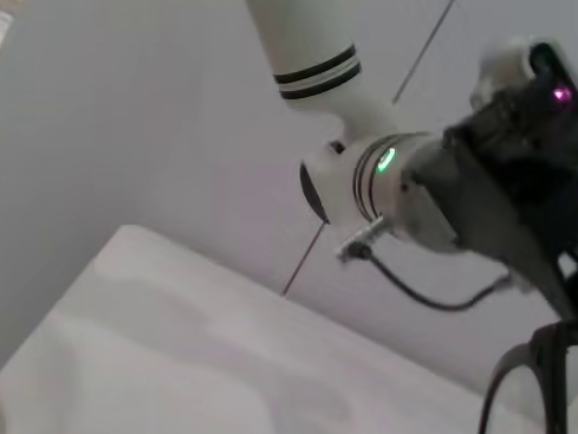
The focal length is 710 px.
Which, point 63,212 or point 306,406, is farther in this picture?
point 63,212

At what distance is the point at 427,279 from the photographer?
75.4 centimetres

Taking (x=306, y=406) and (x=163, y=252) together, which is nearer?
(x=306, y=406)

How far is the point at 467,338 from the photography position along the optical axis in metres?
0.777

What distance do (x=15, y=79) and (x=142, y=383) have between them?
358mm

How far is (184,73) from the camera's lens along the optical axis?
0.687 m

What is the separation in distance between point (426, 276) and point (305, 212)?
14.8 cm

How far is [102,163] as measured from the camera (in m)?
0.714

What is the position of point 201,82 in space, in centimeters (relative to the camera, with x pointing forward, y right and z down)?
(68.9, -8.3, -12.9)

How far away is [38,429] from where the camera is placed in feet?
1.291

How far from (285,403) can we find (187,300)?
12.9 cm

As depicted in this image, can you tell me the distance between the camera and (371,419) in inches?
23.12

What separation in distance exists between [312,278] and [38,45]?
13.65 inches

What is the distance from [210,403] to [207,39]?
347mm

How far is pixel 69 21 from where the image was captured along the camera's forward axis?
675 millimetres

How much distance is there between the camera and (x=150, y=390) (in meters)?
0.474

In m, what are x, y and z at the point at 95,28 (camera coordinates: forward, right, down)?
(0.676, -0.179, -0.174)

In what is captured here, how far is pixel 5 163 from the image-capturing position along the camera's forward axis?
71.5cm

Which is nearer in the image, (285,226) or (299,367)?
(299,367)

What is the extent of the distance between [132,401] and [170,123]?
321 mm

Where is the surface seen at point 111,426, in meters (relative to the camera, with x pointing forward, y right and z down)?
(0.424, -0.102, 0.121)
